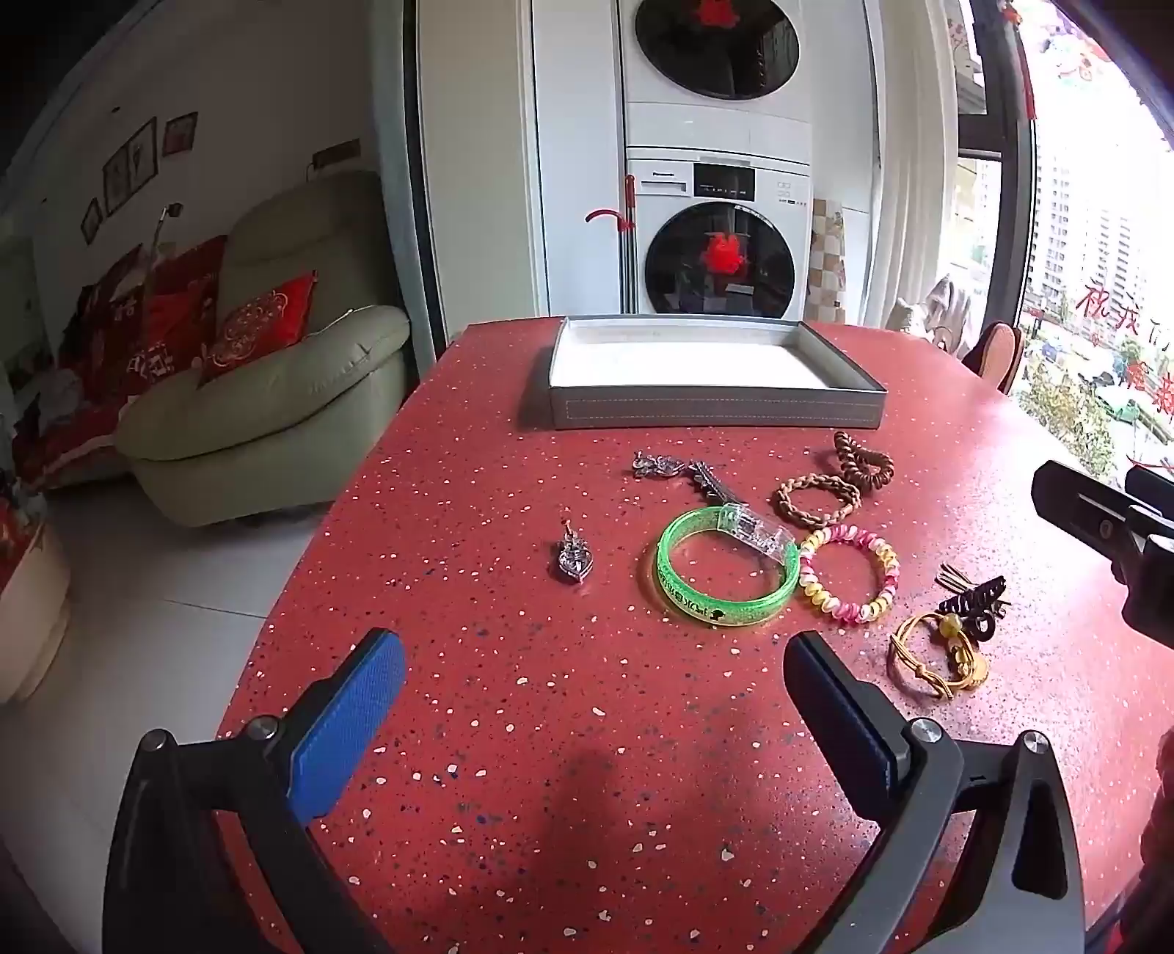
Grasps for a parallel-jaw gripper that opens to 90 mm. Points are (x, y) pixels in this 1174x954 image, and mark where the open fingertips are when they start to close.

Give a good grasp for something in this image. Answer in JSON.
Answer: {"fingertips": [[533, 569], [614, 548]]}

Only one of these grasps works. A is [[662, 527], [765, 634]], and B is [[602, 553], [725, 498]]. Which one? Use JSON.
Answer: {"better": "A", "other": "slips"}

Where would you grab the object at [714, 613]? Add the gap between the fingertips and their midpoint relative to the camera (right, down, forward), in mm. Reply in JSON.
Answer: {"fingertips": [[644, 551], [808, 586]], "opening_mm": 90, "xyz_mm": [70, 35, 227]}

